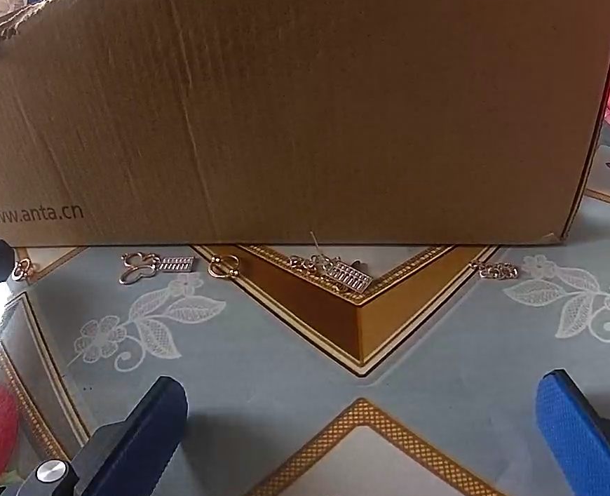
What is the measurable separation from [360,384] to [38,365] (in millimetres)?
119

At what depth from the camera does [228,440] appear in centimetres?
11.0

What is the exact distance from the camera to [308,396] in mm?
119

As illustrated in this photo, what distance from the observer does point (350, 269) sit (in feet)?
0.515

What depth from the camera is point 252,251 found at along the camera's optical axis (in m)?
0.171

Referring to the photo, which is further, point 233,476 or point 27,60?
point 27,60

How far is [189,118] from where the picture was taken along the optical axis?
0.450 feet

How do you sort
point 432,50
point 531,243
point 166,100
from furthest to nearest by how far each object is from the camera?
point 531,243
point 166,100
point 432,50

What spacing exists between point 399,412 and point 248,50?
11.4 cm

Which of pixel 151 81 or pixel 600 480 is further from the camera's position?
pixel 151 81

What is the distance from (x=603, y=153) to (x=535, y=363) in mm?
154

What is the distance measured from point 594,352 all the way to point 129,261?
182 millimetres

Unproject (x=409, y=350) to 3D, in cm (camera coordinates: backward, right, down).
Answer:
(-12.7, 3.2, 3.2)

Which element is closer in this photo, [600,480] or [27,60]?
[600,480]

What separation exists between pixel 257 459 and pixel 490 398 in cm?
6.7

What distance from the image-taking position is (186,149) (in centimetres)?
14.6

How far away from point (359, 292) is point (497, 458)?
0.073 m

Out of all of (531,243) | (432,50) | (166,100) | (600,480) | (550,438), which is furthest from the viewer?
(531,243)

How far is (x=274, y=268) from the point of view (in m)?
0.162

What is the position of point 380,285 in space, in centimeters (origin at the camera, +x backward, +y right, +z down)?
(-15.0, 2.6, 1.3)

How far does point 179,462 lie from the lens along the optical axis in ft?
0.347

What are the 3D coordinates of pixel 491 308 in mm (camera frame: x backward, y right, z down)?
(-135, 63, 20)

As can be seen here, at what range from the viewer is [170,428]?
10.3 centimetres
